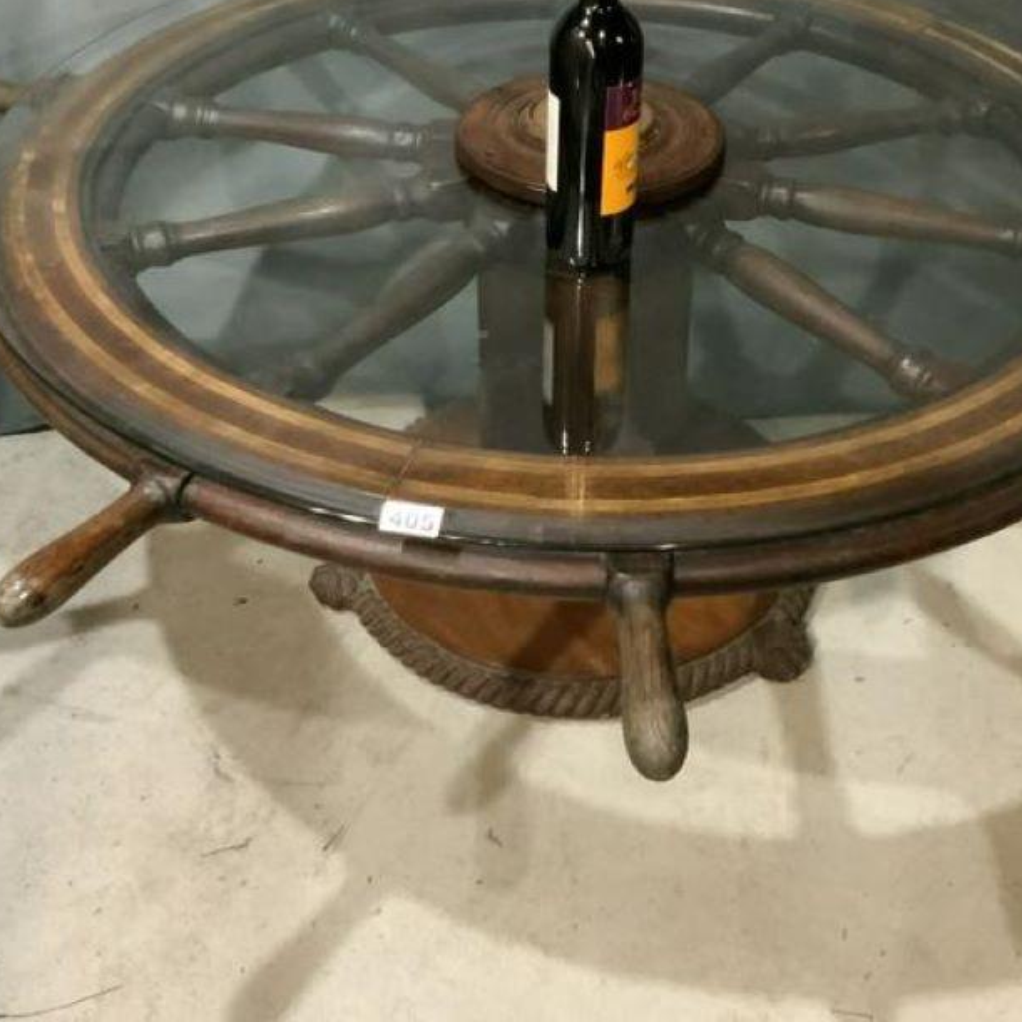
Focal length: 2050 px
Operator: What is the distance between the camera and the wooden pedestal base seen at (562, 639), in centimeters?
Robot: 206.6
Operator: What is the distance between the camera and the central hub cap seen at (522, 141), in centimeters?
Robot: 169.3
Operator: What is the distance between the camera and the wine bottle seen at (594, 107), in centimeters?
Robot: 149.3
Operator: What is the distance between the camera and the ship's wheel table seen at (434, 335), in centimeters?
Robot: 158.6
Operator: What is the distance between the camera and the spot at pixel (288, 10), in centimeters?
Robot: 191.5
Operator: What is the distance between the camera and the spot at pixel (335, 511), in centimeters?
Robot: 134.4
